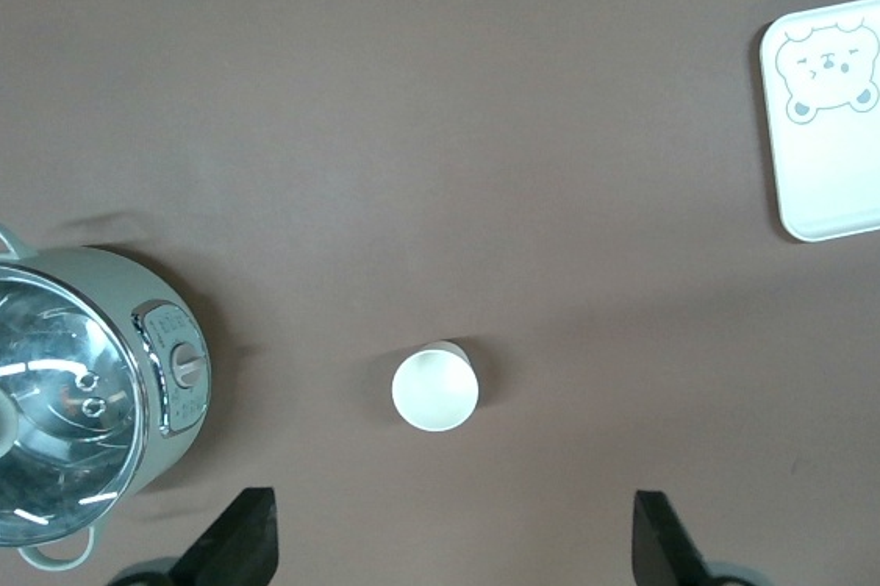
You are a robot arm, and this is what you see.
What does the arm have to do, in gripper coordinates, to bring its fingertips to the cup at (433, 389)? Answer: left by 0.043 m, down by 0.055 m, forward by 0.371 m
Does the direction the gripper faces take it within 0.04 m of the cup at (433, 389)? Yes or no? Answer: no
